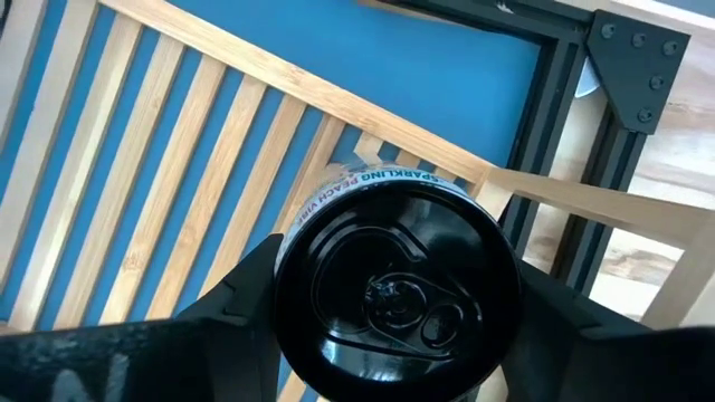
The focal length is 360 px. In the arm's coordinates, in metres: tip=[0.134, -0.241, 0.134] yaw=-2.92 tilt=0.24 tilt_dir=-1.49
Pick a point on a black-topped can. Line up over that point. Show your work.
Black-topped can: at (398, 292)
Going straight down, the gripper lands at: (395, 264)
Offset right in the picture ~ -0.003 m
Offset up in the picture ~ 0.004 m
Picture right, in the arm's axes = (cos(yaw), sin(yaw)) = (cos(-2.92), sin(-2.92)) = (-0.976, -0.220)
Picture up, in the arm's axes = (-sin(yaw), cos(yaw)) = (0.220, -0.976)
Move = offset right * picture right + offset up * picture up = -0.003 * (-0.976, -0.220) + 0.004 * (0.220, -0.976) = (0.004, -0.003) m
Goal = tip + move = (0.134, -0.241) + (0.004, -0.003) = (0.138, -0.244) m
Length of the move = sqrt(0.004**2 + (-0.003)**2) = 0.005 m
Lined up before the move (within 0.02 m)? 0.005 < 0.02, so yes
